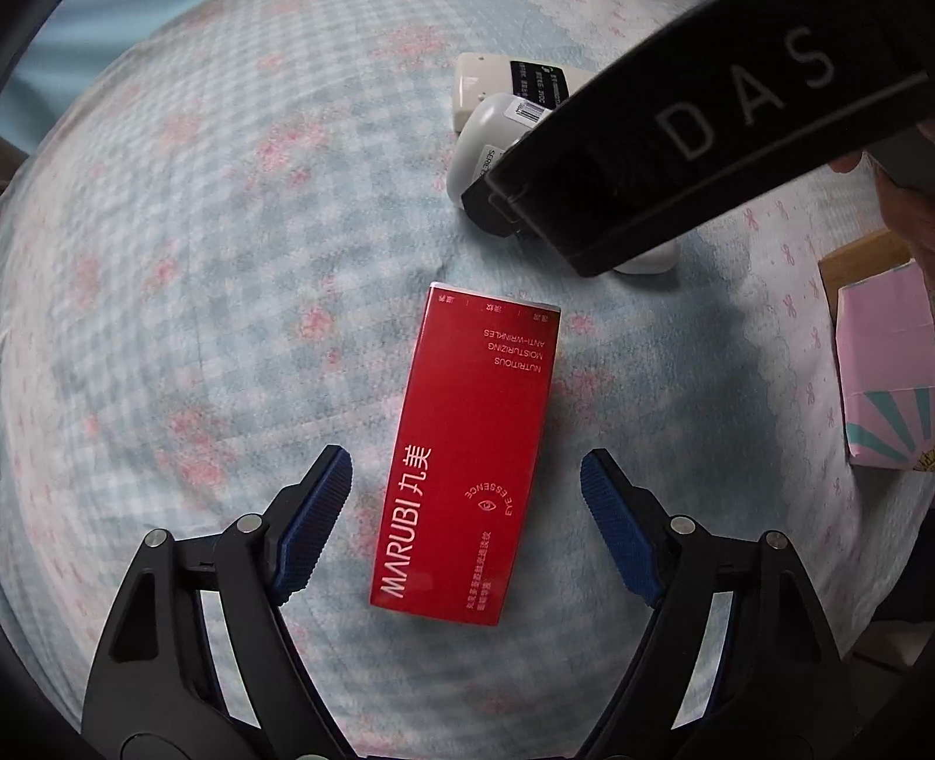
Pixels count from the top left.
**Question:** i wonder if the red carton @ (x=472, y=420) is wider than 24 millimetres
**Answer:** Yes

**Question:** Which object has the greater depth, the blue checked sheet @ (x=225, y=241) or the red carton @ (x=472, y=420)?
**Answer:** blue checked sheet

